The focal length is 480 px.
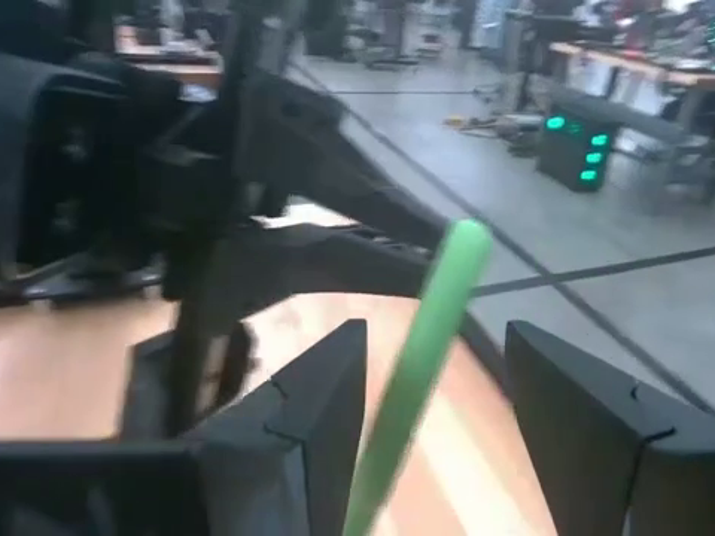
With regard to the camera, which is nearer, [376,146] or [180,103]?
[180,103]

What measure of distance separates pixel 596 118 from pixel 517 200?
0.715 meters

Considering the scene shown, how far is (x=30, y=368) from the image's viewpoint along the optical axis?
0.466 metres

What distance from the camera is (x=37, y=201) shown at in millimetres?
124

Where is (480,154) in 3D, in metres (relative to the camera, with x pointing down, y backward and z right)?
(-0.863, -3.589, 0.933)

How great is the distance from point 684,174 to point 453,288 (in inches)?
136.38

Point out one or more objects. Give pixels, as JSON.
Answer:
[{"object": "green handle", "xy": [434, 322]}]

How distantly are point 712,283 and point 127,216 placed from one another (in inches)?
104.67

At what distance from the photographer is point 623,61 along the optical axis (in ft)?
9.113

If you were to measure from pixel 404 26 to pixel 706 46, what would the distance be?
313.9 cm

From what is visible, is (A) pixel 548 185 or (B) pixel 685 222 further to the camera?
(A) pixel 548 185

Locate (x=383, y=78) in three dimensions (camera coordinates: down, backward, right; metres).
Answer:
(-2.064, -5.226, 0.292)

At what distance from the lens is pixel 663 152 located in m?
2.779

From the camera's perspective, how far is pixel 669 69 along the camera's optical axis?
2.537 meters

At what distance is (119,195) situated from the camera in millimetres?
149

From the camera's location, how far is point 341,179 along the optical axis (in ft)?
0.460

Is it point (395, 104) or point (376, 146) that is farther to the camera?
point (395, 104)

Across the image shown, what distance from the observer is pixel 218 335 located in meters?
0.167
